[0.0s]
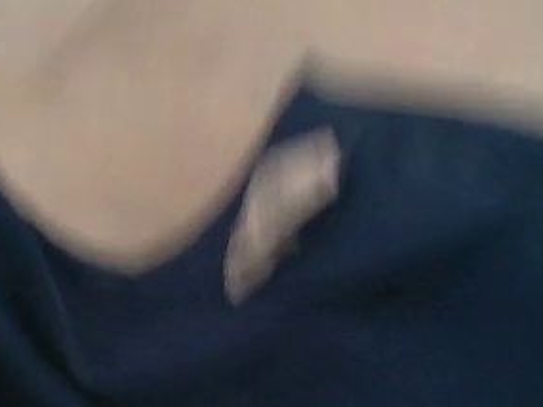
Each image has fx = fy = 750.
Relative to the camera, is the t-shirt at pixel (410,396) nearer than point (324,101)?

Yes.

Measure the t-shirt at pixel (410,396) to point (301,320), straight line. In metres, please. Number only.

0.057

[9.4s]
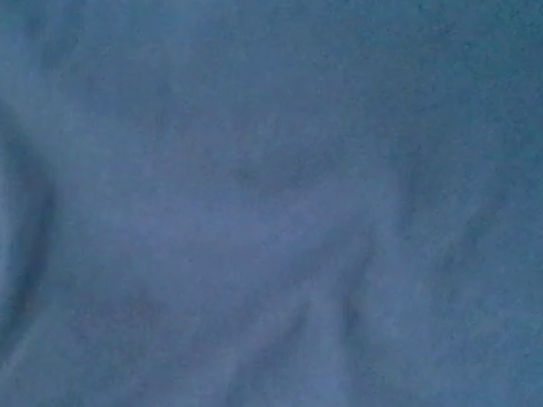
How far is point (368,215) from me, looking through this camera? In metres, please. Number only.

0.187

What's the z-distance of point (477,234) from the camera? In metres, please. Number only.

0.172

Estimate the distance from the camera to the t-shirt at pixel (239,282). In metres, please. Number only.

0.206

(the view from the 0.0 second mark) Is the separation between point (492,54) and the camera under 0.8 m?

Yes.

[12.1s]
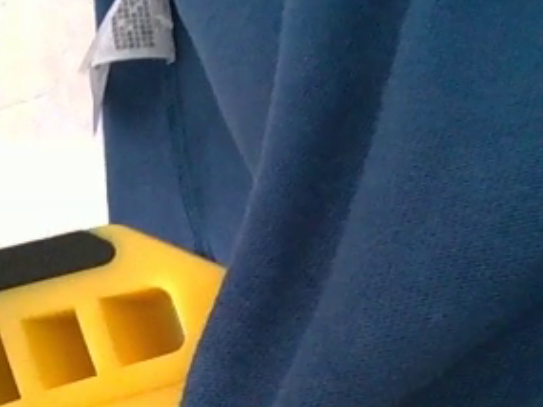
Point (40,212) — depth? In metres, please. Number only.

0.371

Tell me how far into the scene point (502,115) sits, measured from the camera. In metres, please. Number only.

0.112

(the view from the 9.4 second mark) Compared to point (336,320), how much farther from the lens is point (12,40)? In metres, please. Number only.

0.070

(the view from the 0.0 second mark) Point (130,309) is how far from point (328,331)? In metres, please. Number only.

0.095

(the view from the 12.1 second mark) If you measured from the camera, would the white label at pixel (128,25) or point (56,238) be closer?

point (56,238)

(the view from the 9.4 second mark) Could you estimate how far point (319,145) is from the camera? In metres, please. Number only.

0.195

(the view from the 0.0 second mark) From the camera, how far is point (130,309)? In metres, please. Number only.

0.344

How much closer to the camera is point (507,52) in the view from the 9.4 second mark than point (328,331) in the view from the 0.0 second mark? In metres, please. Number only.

0.141

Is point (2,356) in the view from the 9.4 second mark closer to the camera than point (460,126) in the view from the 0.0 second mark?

Yes.

